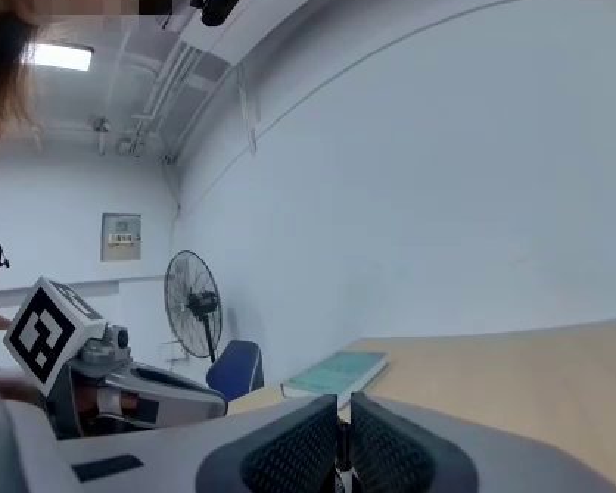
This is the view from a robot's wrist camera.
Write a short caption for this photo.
Gripper beside a book on a table
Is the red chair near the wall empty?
The chair is blue, not red.
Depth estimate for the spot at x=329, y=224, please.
105.1 cm
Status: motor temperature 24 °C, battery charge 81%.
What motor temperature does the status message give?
The motor temperature is given as 24 °C.
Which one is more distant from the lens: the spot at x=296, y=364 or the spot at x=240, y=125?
The spot at x=240, y=125
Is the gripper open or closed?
Closed, or very nearly so.
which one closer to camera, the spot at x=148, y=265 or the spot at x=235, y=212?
The spot at x=235, y=212
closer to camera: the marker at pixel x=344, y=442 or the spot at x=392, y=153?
The marker at pixel x=344, y=442
